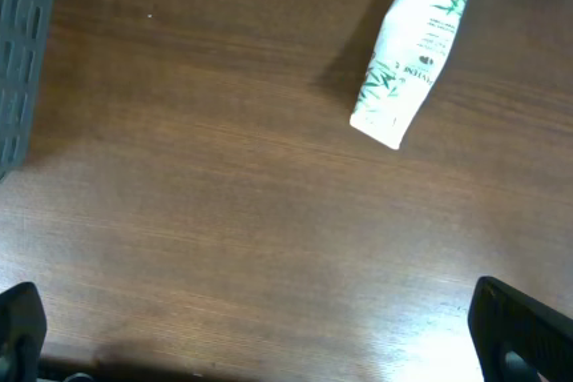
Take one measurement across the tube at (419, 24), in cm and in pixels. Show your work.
True size: about 6.3 cm
Endpoints: (387, 13), (454, 37)
Apparent size = sqrt((454 - 387)^2 + (37 - 13)^2) = 71 px
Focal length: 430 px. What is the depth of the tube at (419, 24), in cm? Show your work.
Depth = focal length * true size / apparent size = 430 * 6.3 / 71 = 38.2 cm
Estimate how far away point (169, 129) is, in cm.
41.6
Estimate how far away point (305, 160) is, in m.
0.42
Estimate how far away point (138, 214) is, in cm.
41.8
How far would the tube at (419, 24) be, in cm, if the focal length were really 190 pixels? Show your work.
Depth = focal length * true size / apparent size = 190 * 6.3 / 71 = 16.9 cm
